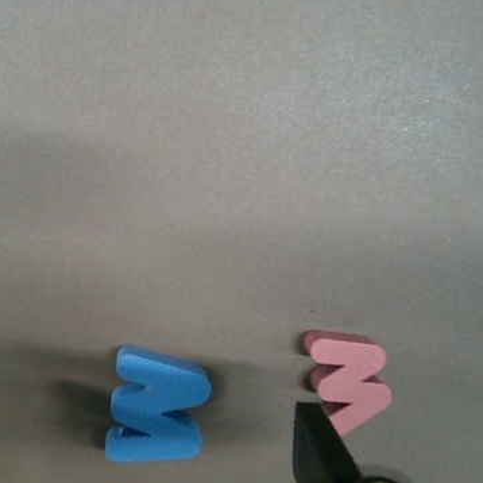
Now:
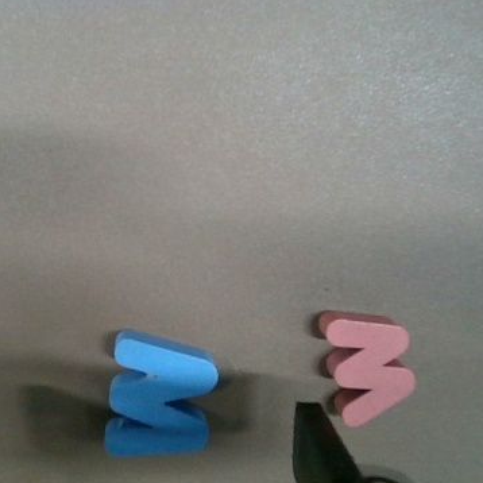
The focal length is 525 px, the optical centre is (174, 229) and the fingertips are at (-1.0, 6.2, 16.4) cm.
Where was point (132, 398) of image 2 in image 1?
[132, 409]
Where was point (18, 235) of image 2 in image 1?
[14, 241]
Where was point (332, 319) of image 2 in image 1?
[316, 338]
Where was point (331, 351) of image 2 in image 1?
[315, 367]
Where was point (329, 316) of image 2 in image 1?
[314, 335]
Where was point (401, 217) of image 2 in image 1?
[380, 246]
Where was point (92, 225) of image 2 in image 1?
[88, 236]
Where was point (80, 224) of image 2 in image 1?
[77, 234]
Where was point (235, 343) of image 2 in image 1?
[227, 358]
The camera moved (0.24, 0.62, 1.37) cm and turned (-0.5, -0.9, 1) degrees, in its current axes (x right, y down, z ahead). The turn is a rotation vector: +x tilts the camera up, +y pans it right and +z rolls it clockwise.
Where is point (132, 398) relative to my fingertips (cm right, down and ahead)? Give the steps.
In image 1: (132, 409)
Lens distortion: small
Without the rotation = (132, 409) rotated by (0.5, 0.9, -1) degrees = (143, 404)
Parallax in x = 143 - 132 = 11 px
Pixels from centre = 143 - 174 = -31 px
Depth = (focal length * move right - pixels from centre * move ahead) / parallax = (525 * 0.24 - (-31) * 1.37) / 11 = (126 - (-42.47)) / 11 = 168.47 / 11 = 15.3 cm
Right of the camera = (x - centre x) * depth / focal length = (132 - 174) * 15.3 / 525 = -1.2 cm
Down from the camera = (y - centre y) * depth / focal length = (398 - 229) * 15.3 / 525 = 4.9 cm
Offset = (right, down, depth) - fingertips = (-1.2, 4.9, 15.3) - (-1.0, 6.2, 16.4) = (-0.2, -1.3, -1.1) cm
If I closed now, would that point be between the fingertips? maybe
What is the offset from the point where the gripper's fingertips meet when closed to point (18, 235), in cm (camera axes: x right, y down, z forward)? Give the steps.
In image 1: (14, 241)
Lens distortion: small
Without the rotation = (14, 241) rotated by (0.5, 0.9, -1) degrees = (23, 239)
Parallax in x = 23 - 18 = 5 px, too small to triangulate
Estimated depth ≈ 15.2 cm
Right of the camera = (x - centre x) * depth / focal length = (18 - 174) * 15.2 / 525 = -4.5 cm
Down from the camera = (y - centre y) * depth / focal length = (235 - 229) * 15.2 / 525 = 0.2 cm
Offset = (right, down, depth) - fingertips = (-4.5, 0.2, 15.2) - (-1.0, 6.2, 16.4) = (-3.5, -6.0, -1.2) cm
If I closed now, would that point be between the fingertips? no
